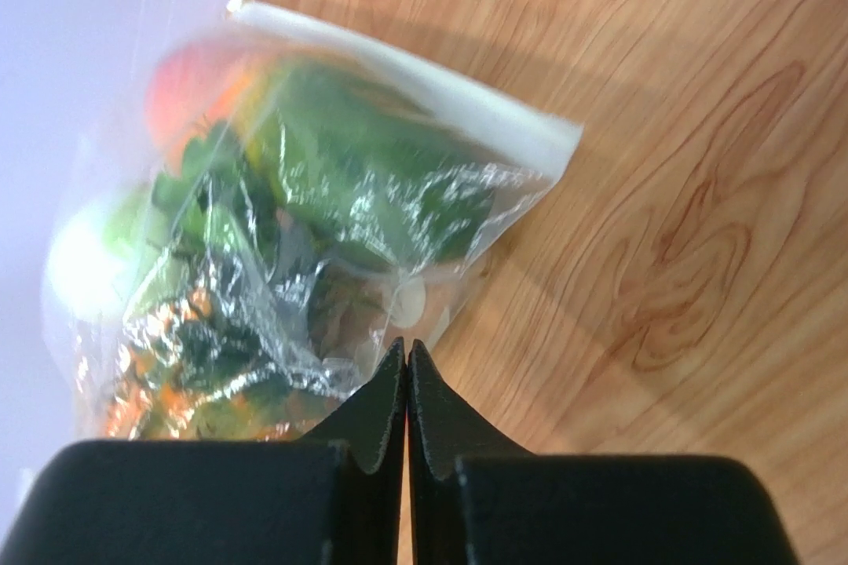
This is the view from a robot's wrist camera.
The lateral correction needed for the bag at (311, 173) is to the left.
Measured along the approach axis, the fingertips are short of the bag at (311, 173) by 37 mm.
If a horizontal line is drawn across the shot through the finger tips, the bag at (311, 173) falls above it.
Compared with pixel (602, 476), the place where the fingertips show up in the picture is higher.
